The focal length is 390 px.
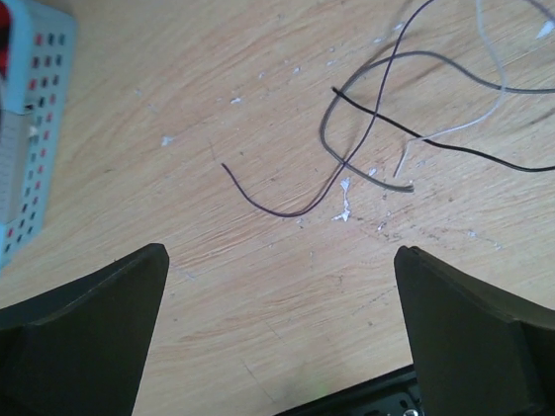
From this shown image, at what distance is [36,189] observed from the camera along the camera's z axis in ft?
1.03

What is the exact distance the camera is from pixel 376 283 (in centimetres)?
36.2

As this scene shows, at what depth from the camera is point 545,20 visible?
0.27 meters

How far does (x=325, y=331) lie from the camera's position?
15.18 inches

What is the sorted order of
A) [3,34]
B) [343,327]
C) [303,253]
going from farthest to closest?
1. [343,327]
2. [303,253]
3. [3,34]

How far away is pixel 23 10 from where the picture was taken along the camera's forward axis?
214 millimetres

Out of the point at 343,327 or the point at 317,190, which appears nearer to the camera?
the point at 317,190

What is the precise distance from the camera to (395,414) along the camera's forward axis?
1.329 feet

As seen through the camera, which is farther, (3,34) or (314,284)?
(314,284)

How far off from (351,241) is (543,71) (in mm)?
196

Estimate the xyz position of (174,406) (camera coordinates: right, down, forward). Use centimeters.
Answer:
(-11.7, 22.6, 43.6)

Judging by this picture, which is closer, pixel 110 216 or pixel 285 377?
pixel 110 216

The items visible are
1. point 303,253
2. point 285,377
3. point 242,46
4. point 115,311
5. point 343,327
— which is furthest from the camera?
point 285,377

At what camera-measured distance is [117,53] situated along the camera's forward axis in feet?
0.98

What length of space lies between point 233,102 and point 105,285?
0.23m

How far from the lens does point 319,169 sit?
0.32 metres

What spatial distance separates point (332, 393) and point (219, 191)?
256 millimetres

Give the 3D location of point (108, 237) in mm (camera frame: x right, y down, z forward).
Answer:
(-157, 28, 358)

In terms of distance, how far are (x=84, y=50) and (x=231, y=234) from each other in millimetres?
188

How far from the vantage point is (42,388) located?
73 mm

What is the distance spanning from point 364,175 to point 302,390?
24.9 centimetres

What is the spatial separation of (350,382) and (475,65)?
32.5 centimetres

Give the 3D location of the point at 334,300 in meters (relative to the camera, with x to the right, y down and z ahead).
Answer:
(0.055, 0.089, 0.372)
